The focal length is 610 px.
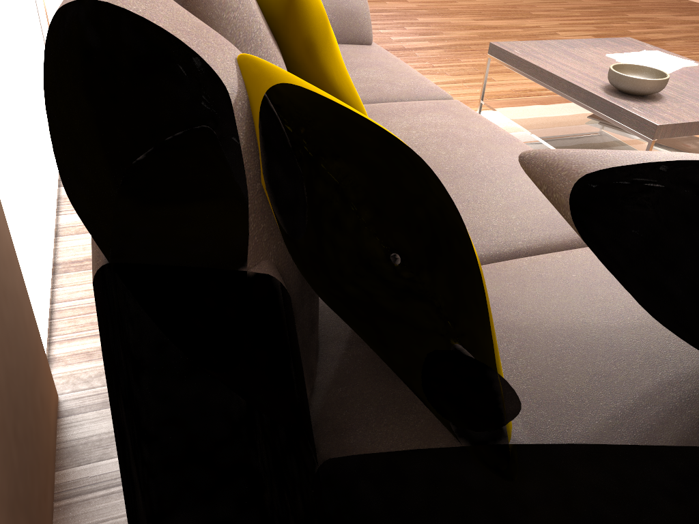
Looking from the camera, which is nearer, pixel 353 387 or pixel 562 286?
pixel 353 387

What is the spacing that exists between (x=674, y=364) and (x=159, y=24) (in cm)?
97

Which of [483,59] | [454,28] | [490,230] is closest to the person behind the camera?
[490,230]

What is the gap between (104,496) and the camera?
4.59 feet

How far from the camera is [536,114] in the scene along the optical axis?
2.96 metres

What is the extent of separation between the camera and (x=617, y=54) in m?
2.84

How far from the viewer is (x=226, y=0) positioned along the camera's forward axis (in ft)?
4.32

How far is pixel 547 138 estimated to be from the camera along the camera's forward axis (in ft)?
8.88

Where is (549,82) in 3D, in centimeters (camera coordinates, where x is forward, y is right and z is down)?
(257, 85, -76)

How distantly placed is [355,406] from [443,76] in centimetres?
381

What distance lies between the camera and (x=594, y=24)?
6.18 metres

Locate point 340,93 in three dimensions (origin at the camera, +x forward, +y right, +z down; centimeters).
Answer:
(178, -3, -49)

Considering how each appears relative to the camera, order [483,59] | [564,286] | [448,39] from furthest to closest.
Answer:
[448,39] > [483,59] > [564,286]

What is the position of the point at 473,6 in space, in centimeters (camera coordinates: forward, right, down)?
(660, 135, -279)

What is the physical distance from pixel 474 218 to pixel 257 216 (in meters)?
0.70

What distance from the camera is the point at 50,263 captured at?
2100mm

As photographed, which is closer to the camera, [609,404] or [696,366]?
[609,404]

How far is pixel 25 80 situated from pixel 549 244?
193 centimetres

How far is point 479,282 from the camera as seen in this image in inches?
37.8

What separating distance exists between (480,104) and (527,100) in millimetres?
256

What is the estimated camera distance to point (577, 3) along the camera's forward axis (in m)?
7.14

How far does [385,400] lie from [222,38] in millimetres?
675

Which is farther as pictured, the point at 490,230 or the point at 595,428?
the point at 490,230
